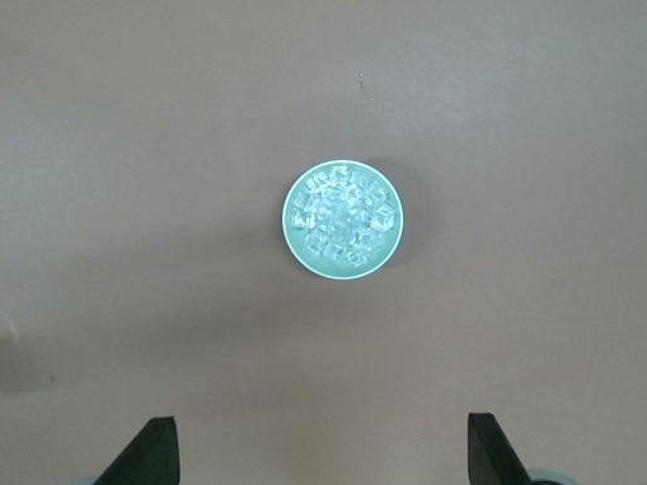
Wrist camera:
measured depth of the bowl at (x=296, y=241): 22.3 in
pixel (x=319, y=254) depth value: 22.7 in
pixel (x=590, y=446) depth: 24.8 in
